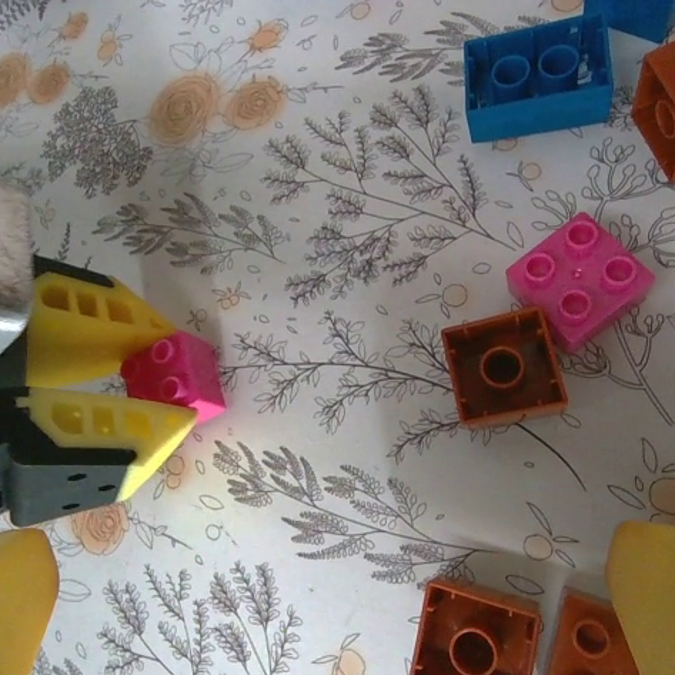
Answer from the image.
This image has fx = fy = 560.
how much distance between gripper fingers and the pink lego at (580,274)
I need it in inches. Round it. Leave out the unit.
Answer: 5
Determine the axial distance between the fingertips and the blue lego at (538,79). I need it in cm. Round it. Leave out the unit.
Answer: 15
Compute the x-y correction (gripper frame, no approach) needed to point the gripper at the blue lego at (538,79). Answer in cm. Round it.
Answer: right: 8, up: 7
